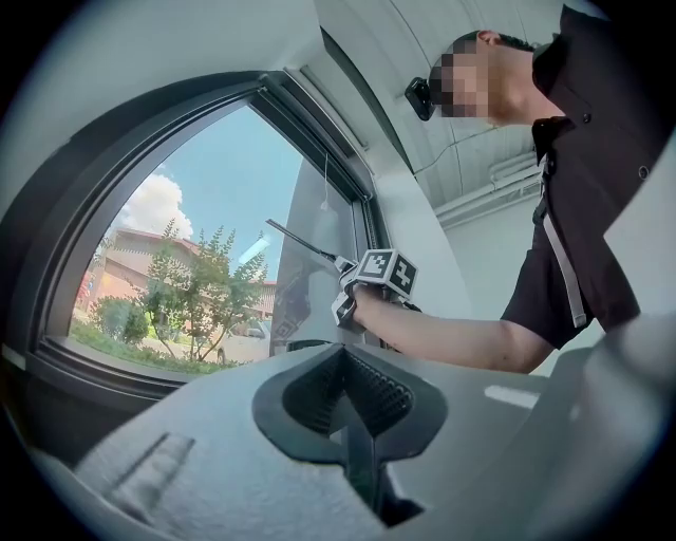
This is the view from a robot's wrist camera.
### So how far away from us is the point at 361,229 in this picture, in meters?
roughly 0.706 meters

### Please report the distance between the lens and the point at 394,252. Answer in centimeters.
roughly 25.2 centimeters

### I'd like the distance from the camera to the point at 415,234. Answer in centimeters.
roughly 62.4 centimeters

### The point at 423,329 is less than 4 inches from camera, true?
no

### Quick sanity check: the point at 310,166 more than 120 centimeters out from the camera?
no

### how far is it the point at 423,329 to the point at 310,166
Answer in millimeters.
roughly 722 millimeters

